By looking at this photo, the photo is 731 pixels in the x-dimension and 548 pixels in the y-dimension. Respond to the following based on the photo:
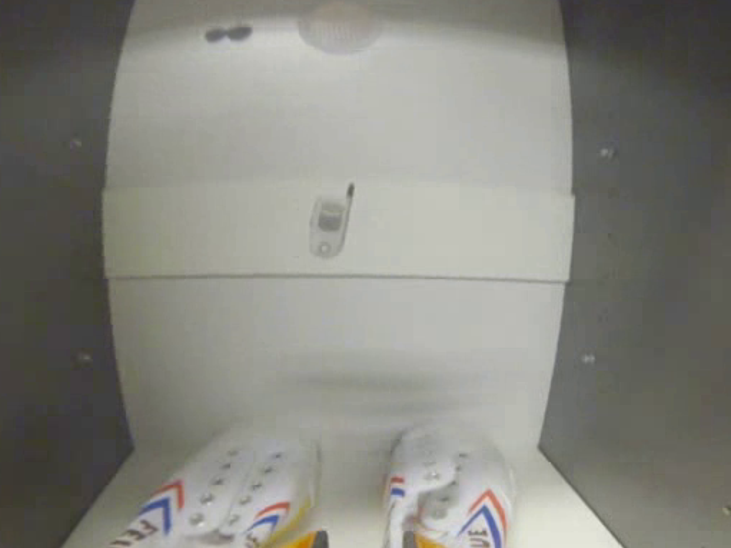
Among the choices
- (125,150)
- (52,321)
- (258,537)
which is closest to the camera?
(258,537)

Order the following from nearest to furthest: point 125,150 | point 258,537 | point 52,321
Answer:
1. point 258,537
2. point 52,321
3. point 125,150

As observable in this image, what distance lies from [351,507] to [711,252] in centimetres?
26.8

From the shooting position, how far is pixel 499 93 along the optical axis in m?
0.328

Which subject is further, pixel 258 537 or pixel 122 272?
pixel 122 272

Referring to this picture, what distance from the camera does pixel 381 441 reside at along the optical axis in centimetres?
34.2

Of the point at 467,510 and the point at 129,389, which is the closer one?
the point at 467,510

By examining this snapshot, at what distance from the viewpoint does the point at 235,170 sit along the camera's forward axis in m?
0.315

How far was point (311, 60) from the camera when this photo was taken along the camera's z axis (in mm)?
314

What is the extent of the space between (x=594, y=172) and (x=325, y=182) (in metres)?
0.190

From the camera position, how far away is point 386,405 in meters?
0.341

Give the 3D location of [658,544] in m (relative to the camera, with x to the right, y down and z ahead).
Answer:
(0.158, 0.156, 0.172)

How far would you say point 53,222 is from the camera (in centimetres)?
23.7

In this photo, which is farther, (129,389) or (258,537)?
(129,389)

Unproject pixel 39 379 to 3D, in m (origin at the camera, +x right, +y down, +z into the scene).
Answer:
(-0.185, 0.058, 0.212)

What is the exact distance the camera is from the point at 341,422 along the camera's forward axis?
1.113ft

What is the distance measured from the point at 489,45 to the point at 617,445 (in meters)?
0.346

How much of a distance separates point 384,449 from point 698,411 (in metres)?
0.237

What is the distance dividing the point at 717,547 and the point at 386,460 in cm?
24.3

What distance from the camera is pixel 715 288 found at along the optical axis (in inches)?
6.96

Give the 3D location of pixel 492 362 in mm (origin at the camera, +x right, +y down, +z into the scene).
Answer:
(98, 76, 344)

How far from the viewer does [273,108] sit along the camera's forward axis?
31.4cm

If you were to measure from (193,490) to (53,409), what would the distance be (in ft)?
0.335
